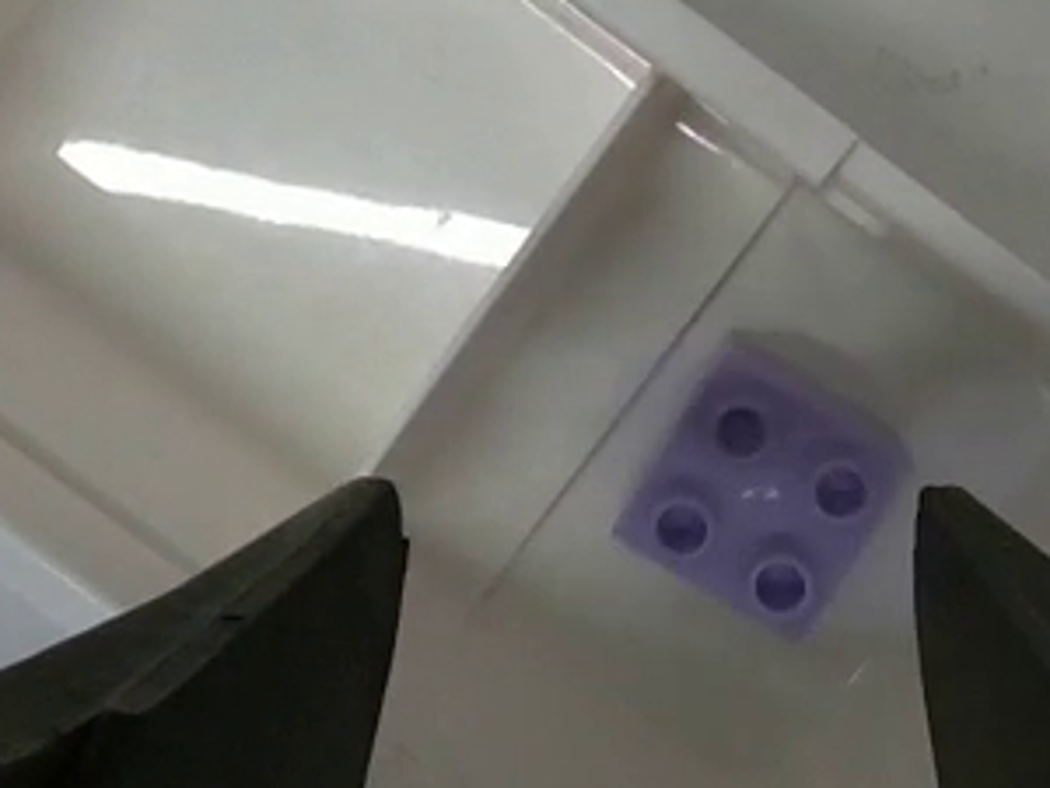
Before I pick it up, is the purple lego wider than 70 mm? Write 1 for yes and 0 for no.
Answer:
0
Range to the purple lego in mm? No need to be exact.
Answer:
It's roughly 200 mm from the lens.
